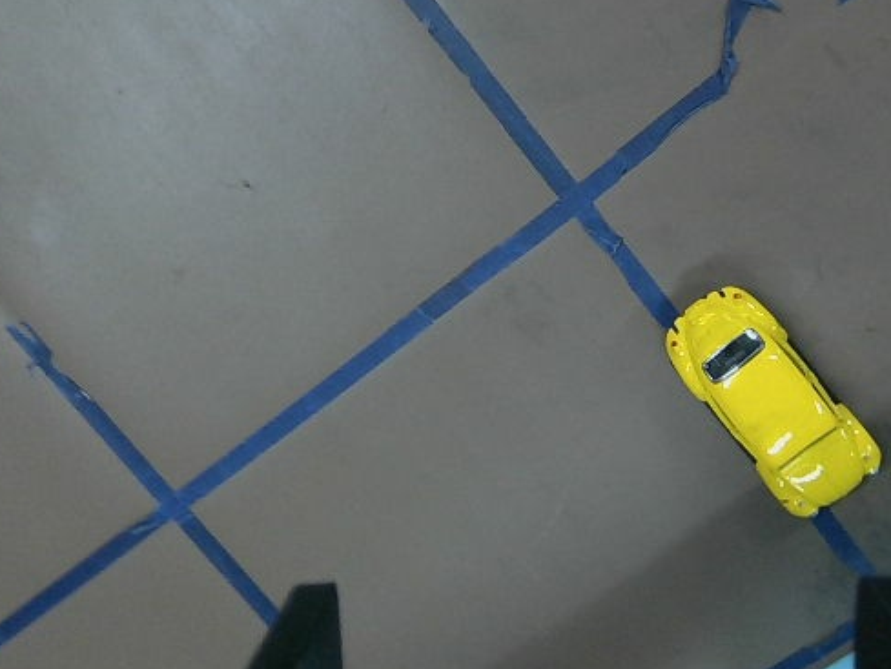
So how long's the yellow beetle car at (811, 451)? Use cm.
9.7
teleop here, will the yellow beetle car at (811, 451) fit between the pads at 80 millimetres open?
Yes.
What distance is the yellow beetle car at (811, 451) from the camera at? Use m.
0.327
